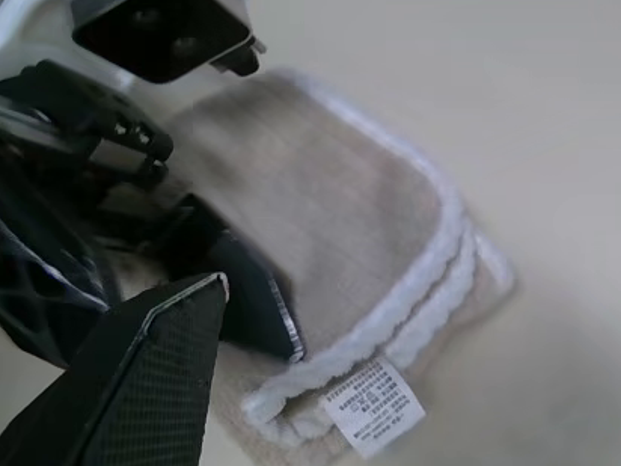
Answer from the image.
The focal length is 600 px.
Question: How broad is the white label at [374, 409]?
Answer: 2.9 centimetres

